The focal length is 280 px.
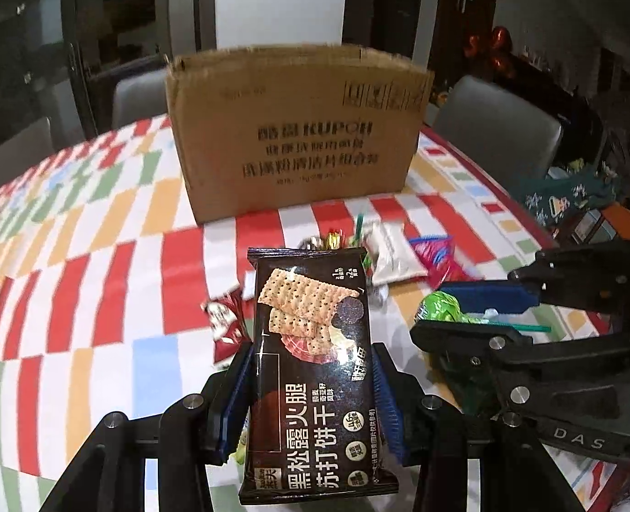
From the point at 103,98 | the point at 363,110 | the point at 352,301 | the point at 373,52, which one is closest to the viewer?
the point at 352,301

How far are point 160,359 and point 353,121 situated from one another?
9.63 inches

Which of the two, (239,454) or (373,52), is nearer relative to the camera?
(239,454)

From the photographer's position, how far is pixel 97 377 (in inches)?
5.82

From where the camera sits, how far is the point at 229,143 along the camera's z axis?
8.16 inches

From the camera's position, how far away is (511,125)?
56.4 centimetres

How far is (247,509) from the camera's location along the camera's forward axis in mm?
106

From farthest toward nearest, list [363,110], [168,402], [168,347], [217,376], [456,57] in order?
[456,57] > [363,110] > [168,347] > [168,402] > [217,376]

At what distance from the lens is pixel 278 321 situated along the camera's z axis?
0.115m

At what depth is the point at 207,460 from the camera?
60mm

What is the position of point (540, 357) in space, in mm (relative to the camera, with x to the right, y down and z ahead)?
(80, 34, 71)

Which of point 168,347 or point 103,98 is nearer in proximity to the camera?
point 168,347

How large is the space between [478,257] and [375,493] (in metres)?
0.247

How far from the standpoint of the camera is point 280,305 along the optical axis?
0.393ft

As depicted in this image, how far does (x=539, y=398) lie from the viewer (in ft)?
0.195

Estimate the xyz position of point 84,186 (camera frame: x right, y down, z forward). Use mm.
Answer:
(-362, -118, 324)

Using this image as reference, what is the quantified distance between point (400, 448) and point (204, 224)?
0.254 m

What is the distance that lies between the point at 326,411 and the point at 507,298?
10.2 centimetres

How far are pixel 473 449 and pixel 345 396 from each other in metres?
0.053

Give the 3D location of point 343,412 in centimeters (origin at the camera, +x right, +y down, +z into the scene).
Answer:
(1.1, 5.9, 9.4)

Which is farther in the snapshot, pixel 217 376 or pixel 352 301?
pixel 352 301

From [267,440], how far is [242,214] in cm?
21.9

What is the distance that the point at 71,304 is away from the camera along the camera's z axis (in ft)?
0.614
